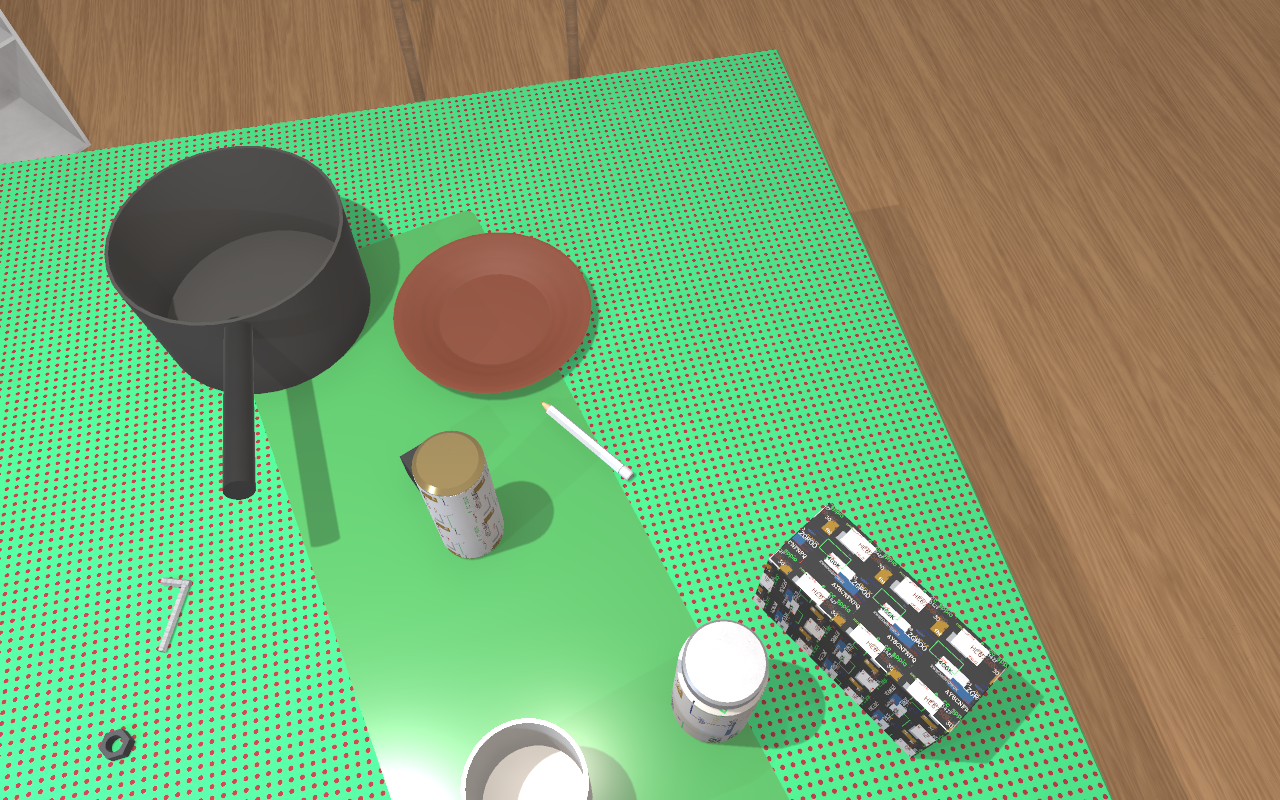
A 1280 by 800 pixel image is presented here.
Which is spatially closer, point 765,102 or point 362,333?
point 362,333

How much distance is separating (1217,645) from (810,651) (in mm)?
1270

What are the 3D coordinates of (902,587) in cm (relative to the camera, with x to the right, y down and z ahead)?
(18.9, 13.5, 67.3)

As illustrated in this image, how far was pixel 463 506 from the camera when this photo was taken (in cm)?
68.9

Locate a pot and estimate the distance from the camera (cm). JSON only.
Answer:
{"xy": [239, 264], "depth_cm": 92.8}

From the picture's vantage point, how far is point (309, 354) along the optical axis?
2.755 ft

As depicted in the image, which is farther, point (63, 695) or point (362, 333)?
point (362, 333)

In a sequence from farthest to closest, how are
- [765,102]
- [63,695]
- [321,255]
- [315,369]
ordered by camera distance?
[765,102] → [321,255] → [315,369] → [63,695]

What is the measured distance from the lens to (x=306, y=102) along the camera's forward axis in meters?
2.27

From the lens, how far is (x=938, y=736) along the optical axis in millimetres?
641

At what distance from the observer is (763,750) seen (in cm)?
70.9

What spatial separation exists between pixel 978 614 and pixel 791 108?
59.1cm

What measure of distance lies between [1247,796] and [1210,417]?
0.72 m

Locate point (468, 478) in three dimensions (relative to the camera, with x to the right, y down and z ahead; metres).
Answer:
(-0.123, 0.056, 0.671)

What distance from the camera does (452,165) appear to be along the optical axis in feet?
3.29

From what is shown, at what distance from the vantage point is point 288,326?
0.80m

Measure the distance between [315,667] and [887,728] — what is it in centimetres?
44.5

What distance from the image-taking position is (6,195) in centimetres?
97.4

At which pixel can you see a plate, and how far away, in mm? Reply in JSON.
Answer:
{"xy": [492, 312], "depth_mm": 903}
